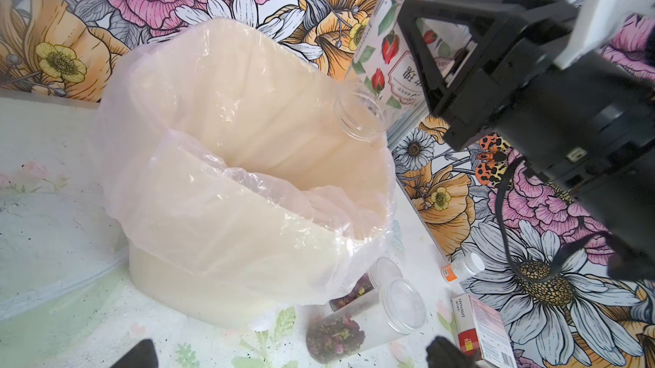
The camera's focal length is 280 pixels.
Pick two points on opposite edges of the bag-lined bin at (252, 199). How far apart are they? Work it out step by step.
True size ≈ 24.1 cm
Edges: (202, 23), (287, 304)
Size in pixels = sqrt((287 - 202)^2 + (304 - 23)^2) = 294 px
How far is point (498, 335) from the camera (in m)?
0.582
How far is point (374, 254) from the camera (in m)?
0.207
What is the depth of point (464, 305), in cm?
60.5
